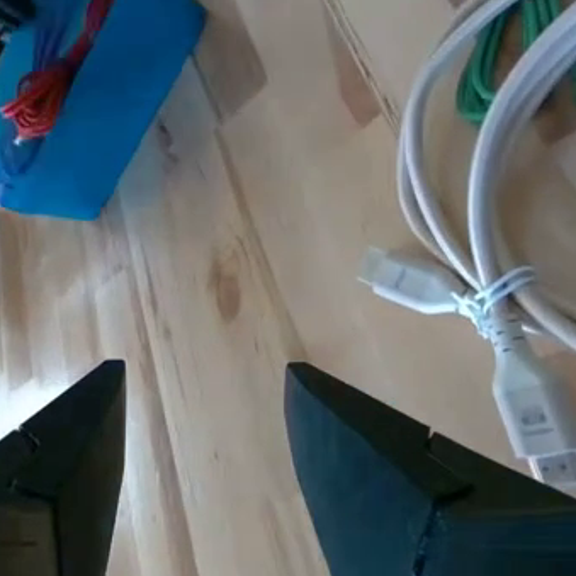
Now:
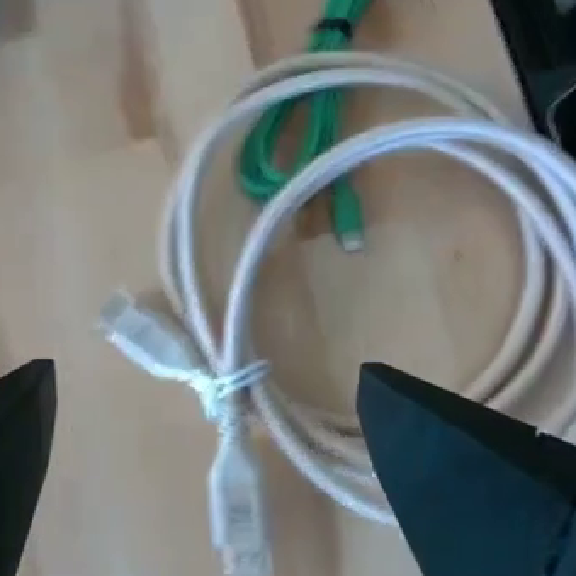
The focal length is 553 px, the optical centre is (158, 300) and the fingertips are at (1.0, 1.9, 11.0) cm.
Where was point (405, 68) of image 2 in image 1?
out of view
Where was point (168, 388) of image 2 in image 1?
[444, 321]
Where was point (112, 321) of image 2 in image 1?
[372, 277]
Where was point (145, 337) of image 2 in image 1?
[404, 282]
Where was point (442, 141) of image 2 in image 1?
out of view
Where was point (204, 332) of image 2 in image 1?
[456, 260]
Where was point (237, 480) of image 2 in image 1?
[522, 388]
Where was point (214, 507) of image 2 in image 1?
[506, 420]
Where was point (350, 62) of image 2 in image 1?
out of view
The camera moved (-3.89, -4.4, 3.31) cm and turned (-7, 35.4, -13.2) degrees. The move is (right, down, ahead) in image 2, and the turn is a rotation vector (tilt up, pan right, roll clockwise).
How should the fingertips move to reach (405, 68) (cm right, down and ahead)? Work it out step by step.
In image 1: out of view, so can't triangulate
Depth: about 20.3 cm
Right of the camera: about 9.2 cm
Down from the camera: about -8.6 cm
From the fingertips = (right, down, depth) - fingertips = (9.2, -8.6, 20.3) - (1.0, 1.9, 11.0) = (8.2, -10.5, 9.3) cm
Would the fingertips close on that exact spot? no
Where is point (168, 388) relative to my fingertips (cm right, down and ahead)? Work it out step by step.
In image 1: (444, 321)
Lens distortion: small
With the camera's turn undone = (444, 321) rotated by (7, -35.4, 13.2) degrees = (79, 273)
Parallax in y = 273 - 388 = -115 px
Pixels from centre = 273 - 300 = -27 px
Depth = (focal length * move down - pixels from centre * move ahead) / parallax = (553 * (-4.4) - (-27) * 3.31) / (-115) = (-2433.2 - (-89.37)) / (-115) = -2343.83 / (-115) = 20.4 cm
Right of the camera = (x - centre x) * depth / focal length = (168 - 158) * 20.4 / 553 = 0.4 cm
Down from the camera = (y - centre y) * depth / focal length = (388 - 300) * 20.4 / 553 = 3.2 cm
From the fingertips = (right, down, depth) - fingertips = (0.4, 3.2, 20.4) - (1.0, 1.9, 11.0) = (-0.6, 1.3, 9.4) cm
Would the fingertips close on that exact spot? no
